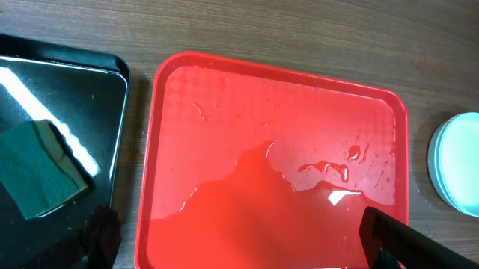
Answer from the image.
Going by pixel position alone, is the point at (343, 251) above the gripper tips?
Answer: no
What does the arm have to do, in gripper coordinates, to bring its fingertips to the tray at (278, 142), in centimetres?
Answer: right: 5.5cm / down: 9.1cm / forward: 23.9cm
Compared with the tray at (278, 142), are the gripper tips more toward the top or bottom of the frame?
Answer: bottom
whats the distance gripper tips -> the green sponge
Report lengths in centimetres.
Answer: 25.3cm
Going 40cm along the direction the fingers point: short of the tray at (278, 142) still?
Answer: no
